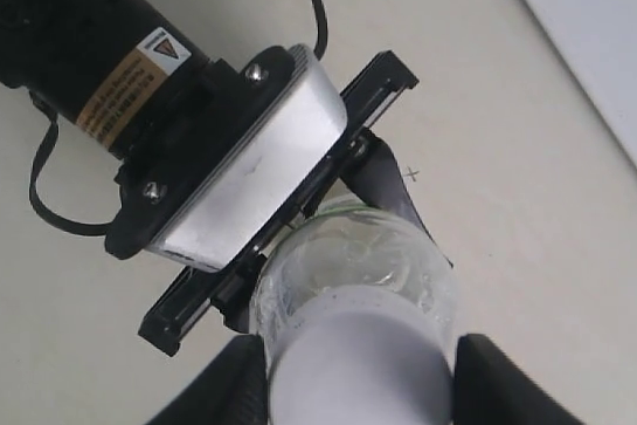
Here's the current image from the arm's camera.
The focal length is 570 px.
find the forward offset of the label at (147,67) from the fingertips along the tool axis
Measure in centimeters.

11.7 cm

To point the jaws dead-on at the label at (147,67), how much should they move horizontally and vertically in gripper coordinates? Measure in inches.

Left 3.0 in, then up 2.0 in

